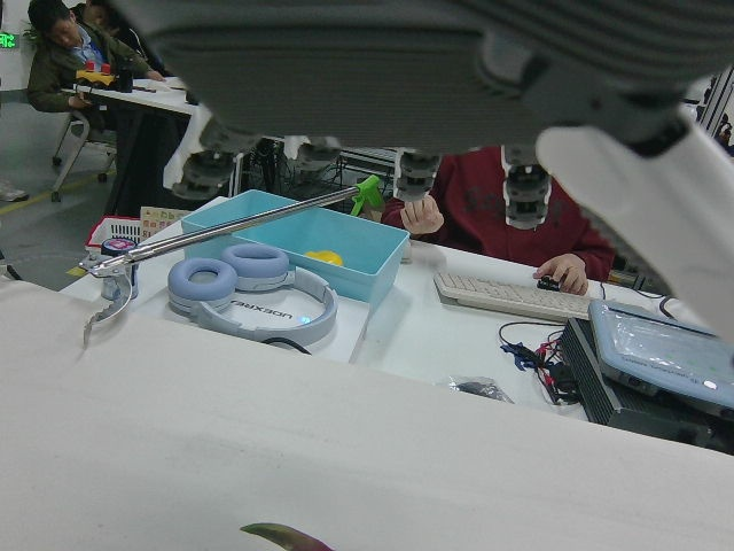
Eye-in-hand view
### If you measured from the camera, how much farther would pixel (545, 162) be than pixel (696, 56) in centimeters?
2.2 cm.

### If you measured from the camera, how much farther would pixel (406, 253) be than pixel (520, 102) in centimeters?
101.8 cm.

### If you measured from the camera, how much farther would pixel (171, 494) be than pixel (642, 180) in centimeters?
30.5 cm.

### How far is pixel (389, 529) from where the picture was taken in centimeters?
39.1 cm.

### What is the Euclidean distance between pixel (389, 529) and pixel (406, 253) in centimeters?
75.0 cm.

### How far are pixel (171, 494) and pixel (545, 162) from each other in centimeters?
38.6 cm.

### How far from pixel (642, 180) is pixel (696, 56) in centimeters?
1.8 cm.

